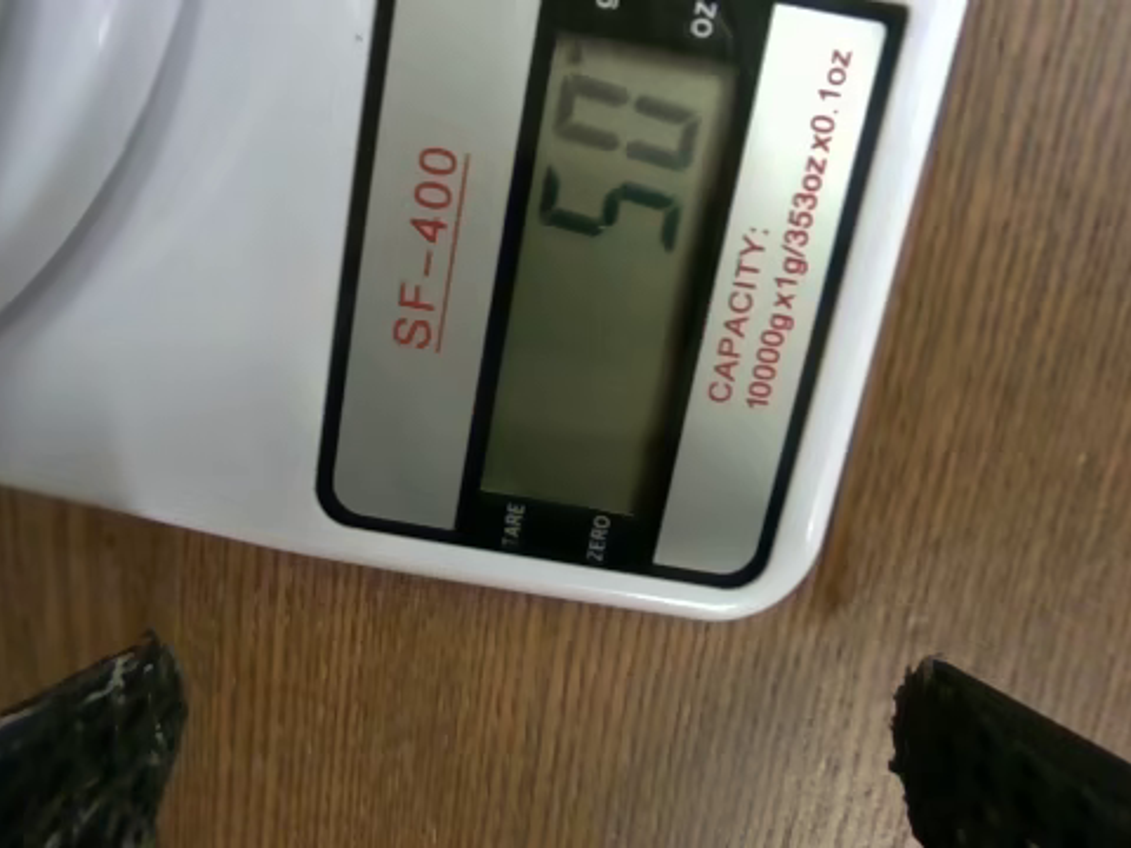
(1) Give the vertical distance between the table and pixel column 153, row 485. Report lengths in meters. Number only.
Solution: 0.024
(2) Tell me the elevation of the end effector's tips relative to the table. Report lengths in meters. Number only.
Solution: 0.021
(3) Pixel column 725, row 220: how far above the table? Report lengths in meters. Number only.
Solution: 0.017
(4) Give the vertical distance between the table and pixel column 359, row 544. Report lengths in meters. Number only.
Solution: 0.022
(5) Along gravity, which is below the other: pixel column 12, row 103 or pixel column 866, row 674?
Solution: pixel column 866, row 674
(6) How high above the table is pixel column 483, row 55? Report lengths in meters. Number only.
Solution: 0.020
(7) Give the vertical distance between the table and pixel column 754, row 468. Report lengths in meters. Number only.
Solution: 0.016
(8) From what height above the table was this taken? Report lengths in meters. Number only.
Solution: 0.107
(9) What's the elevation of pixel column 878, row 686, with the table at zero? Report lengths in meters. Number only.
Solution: 0.000
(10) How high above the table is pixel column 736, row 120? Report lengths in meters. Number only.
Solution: 0.017
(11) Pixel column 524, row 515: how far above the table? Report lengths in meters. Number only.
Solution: 0.019
